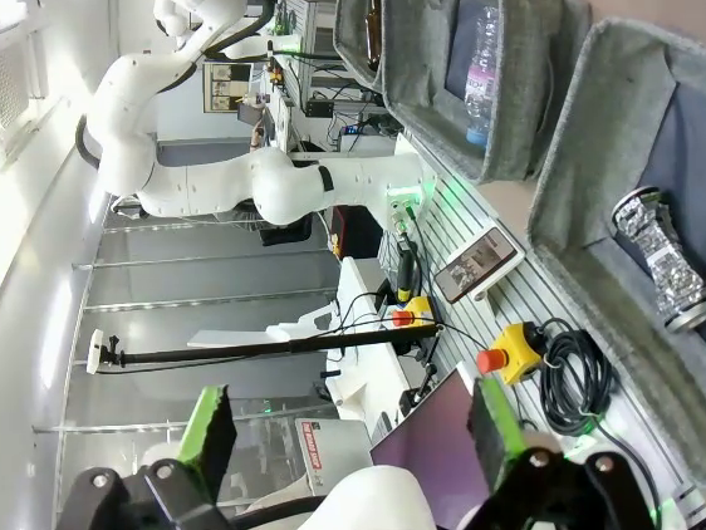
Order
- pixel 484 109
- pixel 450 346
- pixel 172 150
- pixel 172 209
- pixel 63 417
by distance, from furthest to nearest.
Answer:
pixel 172 150
pixel 63 417
pixel 450 346
pixel 172 209
pixel 484 109

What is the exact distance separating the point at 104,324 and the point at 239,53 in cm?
248.6

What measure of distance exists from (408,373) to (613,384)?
557mm

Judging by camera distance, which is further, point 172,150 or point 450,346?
point 172,150

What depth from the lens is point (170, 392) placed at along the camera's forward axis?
3.069 m

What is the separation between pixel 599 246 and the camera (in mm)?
389

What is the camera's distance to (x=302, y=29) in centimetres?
199.6

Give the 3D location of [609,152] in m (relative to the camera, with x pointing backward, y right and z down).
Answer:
(-0.355, 0.232, -0.101)

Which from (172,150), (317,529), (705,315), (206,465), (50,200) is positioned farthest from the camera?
(172,150)

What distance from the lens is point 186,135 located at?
5.104 metres

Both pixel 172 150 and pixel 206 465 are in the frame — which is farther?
pixel 172 150

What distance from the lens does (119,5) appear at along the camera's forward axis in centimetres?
395.6

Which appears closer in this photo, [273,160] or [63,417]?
[273,160]

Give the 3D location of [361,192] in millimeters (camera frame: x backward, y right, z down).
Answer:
(-1003, 18, -161)

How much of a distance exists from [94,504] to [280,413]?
303.9 centimetres

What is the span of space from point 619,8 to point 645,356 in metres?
0.310

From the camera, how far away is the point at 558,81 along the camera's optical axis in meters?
0.403

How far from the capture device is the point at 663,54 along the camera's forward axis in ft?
0.898

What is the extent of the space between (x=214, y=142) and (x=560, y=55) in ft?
17.697

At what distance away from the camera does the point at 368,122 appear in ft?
7.632

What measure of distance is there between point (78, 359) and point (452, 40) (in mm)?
3498

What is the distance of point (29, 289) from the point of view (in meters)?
2.573

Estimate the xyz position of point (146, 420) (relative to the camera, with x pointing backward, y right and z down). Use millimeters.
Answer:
(-2838, -1451, 1097)
